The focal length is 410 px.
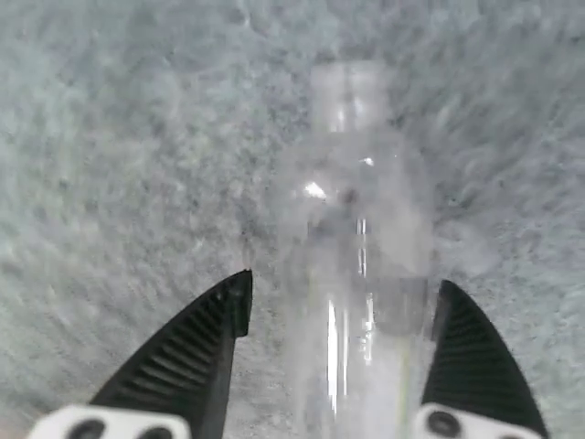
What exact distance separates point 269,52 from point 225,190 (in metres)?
0.044

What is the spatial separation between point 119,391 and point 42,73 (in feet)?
0.317

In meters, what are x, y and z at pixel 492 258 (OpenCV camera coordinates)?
(0.064, 0.013, 0.138)

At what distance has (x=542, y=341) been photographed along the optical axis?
15.0 centimetres

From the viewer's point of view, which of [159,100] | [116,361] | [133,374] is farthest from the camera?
[116,361]

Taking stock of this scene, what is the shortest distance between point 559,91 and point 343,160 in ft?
0.205

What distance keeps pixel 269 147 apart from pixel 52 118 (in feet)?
0.222

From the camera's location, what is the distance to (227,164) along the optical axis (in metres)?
0.130

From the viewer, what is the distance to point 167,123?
126 mm

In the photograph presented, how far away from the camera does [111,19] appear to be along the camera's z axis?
11.5cm

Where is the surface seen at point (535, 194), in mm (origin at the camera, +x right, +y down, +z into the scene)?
(72, -8, 127)

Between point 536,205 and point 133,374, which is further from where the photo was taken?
point 536,205

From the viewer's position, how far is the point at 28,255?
0.151 meters

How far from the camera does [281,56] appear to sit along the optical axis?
0.115 meters

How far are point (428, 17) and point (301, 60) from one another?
1.39 inches

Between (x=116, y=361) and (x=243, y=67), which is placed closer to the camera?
(x=243, y=67)

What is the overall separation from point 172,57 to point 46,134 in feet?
0.163

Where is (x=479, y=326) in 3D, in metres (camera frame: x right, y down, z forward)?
(0.045, 0.026, 0.104)

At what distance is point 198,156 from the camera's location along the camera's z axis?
0.425 ft

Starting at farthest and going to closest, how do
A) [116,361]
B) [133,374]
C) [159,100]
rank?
[116,361]
[159,100]
[133,374]

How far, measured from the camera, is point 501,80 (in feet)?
0.375

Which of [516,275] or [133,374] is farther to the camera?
[516,275]

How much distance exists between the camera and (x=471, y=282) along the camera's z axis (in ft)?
0.467
